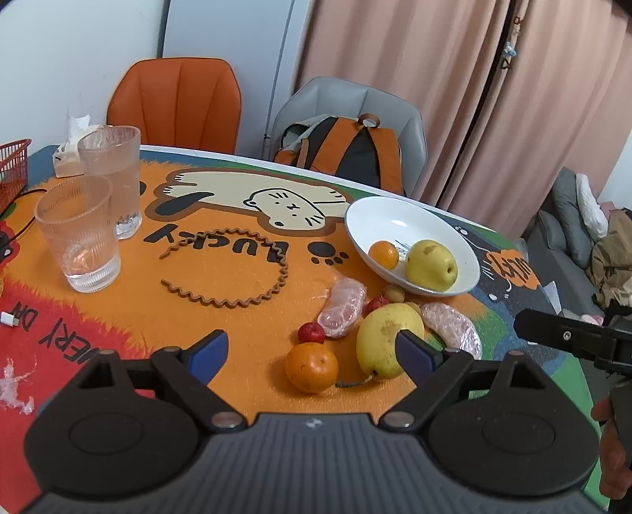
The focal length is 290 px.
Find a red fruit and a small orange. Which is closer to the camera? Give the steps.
Red fruit: at (310, 332), depth ≈ 25.9 cm
Small orange: at (310, 363), depth ≈ 21.9 cm
Compare the depths: 21.9 < 25.9
Closer: small orange
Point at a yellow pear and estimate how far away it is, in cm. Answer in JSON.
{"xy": [431, 265], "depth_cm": 31.6}
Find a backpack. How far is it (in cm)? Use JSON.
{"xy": [341, 147], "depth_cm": 75.8}
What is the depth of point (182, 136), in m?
0.92
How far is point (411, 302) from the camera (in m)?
0.31
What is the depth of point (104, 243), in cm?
23.5
